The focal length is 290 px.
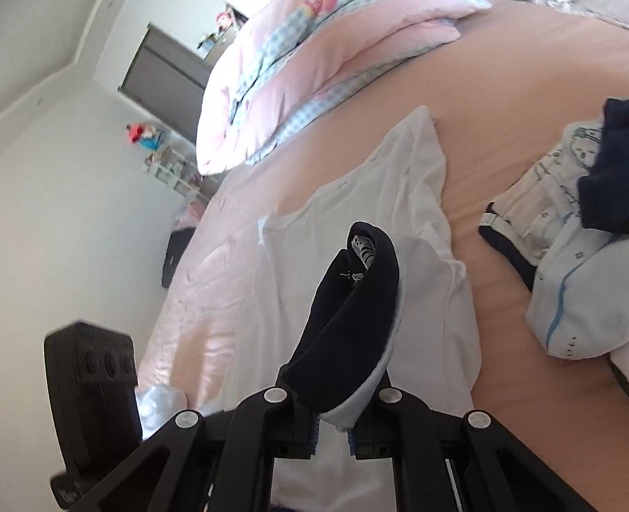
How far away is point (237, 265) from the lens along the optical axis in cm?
57.5

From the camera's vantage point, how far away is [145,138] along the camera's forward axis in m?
2.357

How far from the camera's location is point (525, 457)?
1.64 inches

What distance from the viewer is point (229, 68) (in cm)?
64.4

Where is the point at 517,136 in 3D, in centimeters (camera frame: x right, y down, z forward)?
(18.8, -11.5, 20.5)

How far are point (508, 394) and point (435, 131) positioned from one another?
281mm

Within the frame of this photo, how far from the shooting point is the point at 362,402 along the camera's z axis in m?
0.071

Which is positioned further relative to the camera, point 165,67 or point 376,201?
point 165,67

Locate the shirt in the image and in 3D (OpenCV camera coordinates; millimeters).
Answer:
[372, 199], at (63, -61, 306)

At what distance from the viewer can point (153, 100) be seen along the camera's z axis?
240.0cm

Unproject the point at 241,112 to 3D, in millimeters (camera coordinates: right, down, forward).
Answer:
(-224, -426, 770)

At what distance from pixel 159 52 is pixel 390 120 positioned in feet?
9.316

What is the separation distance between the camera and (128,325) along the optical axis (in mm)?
1803

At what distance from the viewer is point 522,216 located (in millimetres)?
156

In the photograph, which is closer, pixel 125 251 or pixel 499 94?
pixel 499 94

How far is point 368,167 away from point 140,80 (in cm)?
316.7

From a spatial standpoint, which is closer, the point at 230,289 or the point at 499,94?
the point at 499,94

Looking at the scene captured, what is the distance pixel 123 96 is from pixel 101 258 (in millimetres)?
1930
